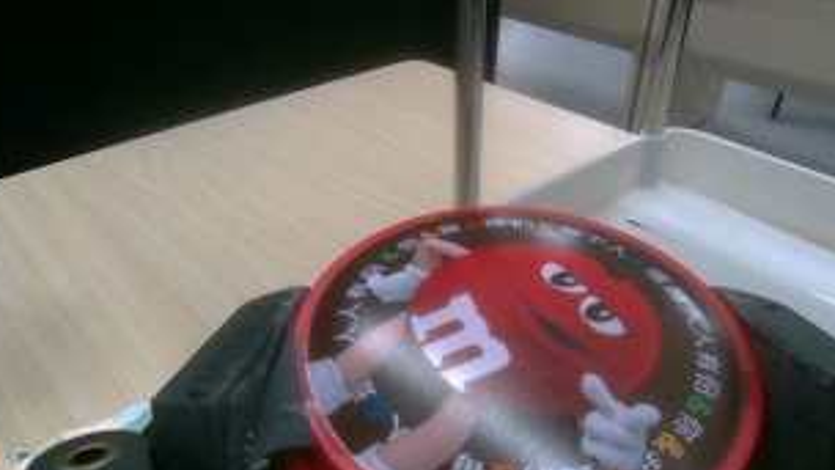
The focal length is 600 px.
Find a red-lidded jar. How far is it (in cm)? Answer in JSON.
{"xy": [531, 386], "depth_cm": 7.6}
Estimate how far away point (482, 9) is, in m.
0.23
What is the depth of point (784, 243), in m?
0.35
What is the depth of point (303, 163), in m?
0.50
